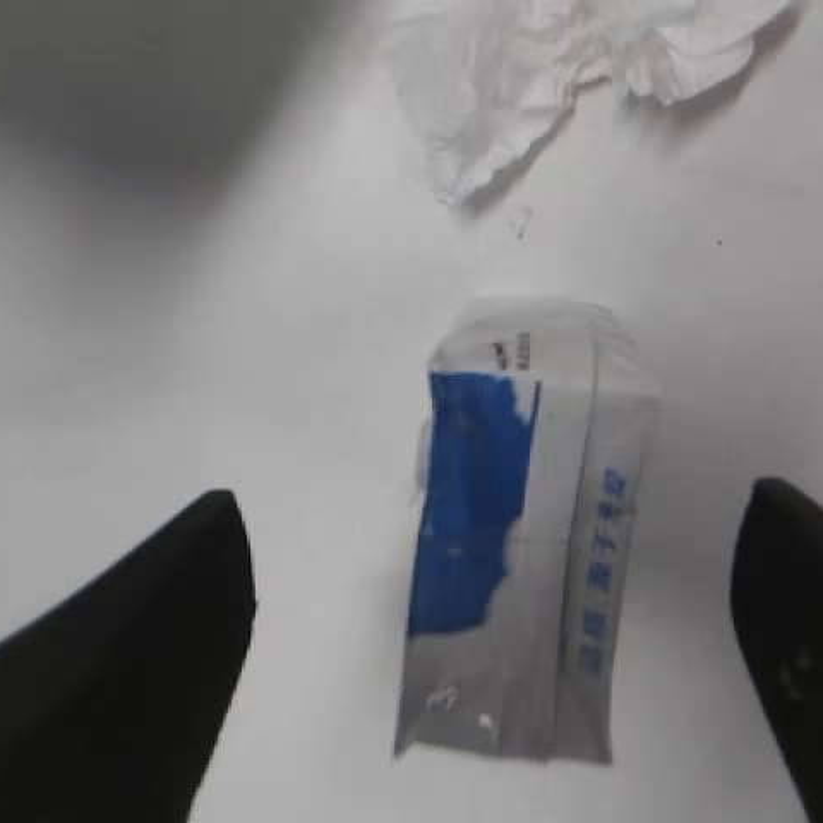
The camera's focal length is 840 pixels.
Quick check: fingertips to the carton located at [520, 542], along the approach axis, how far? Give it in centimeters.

1.2

